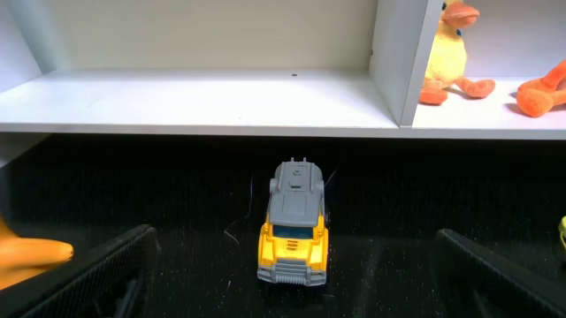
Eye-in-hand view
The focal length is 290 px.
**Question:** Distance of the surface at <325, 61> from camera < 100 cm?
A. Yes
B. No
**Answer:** A

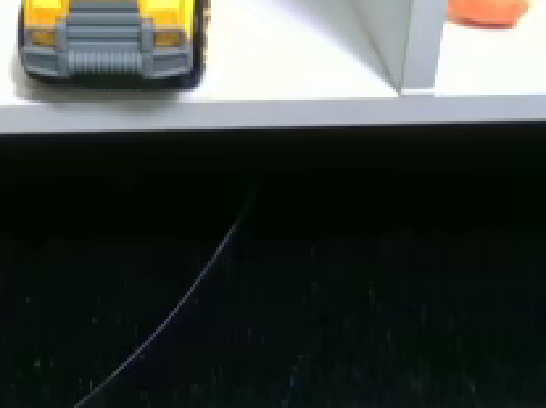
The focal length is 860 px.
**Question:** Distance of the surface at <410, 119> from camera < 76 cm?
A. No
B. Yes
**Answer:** B

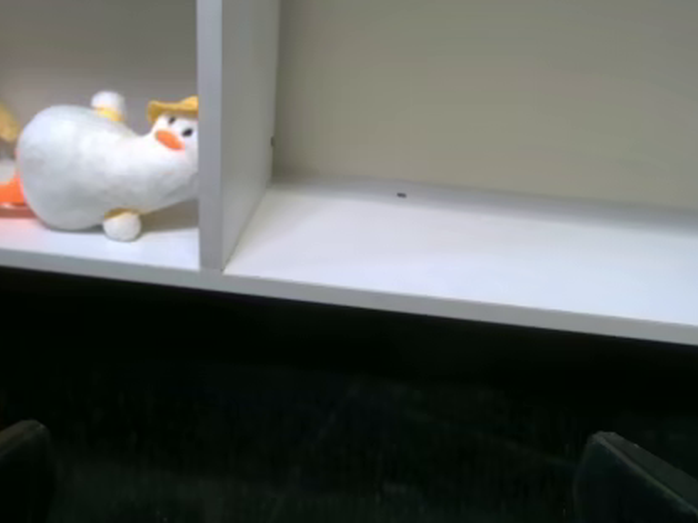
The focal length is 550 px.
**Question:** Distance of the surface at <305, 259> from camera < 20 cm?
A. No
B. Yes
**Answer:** A

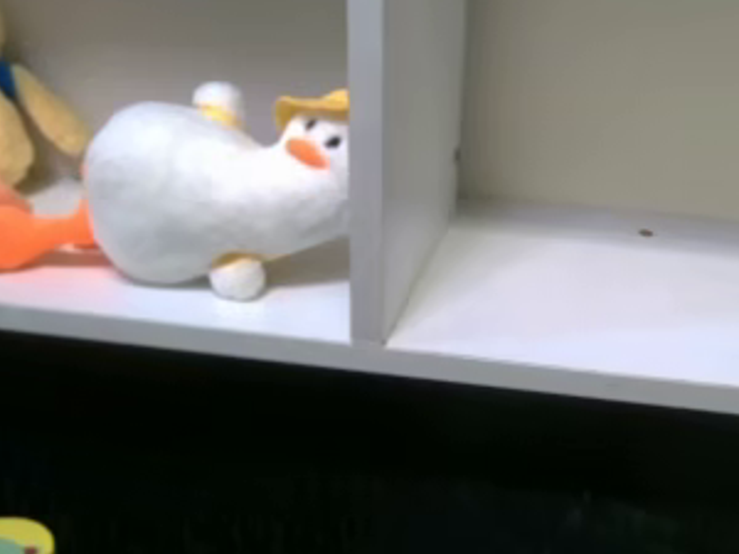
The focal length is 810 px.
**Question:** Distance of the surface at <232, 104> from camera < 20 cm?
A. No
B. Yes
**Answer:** A

